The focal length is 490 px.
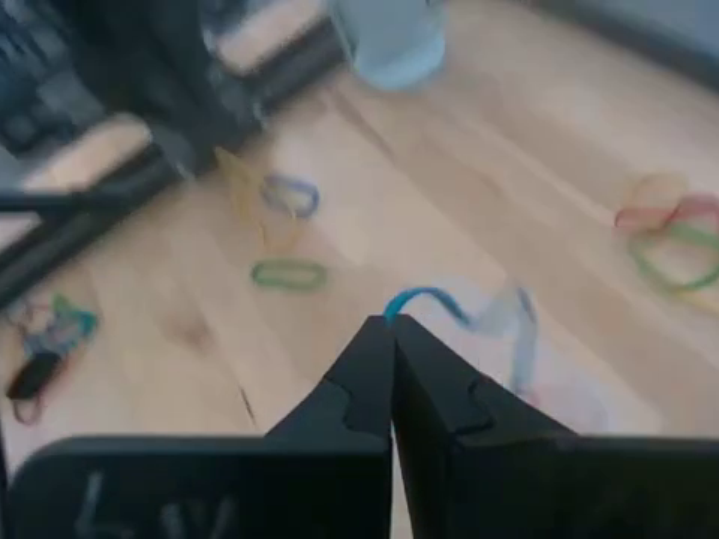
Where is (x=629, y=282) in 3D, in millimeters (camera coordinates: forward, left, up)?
(377, -203, -9)

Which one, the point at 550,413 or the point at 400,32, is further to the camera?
the point at 400,32

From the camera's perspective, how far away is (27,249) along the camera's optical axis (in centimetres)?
54.3

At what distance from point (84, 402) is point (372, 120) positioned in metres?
0.405

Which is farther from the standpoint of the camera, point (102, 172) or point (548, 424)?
point (102, 172)

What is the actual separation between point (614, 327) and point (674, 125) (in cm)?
20.0

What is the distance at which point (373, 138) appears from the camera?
514mm

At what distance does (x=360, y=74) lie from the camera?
55.5 centimetres

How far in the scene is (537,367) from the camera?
363mm

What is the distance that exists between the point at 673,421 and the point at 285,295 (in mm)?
308

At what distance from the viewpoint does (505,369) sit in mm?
368

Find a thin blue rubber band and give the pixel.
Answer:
[421,292]

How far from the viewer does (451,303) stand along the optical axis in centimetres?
40.4

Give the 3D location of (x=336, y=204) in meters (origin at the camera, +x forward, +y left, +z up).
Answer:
(0.484, 0.024, 0.065)

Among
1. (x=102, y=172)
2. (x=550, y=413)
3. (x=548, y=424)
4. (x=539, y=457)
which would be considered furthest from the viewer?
(x=102, y=172)

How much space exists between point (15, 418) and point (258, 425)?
0.264 meters

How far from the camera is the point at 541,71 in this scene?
49.9cm

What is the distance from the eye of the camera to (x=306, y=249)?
0.467 meters
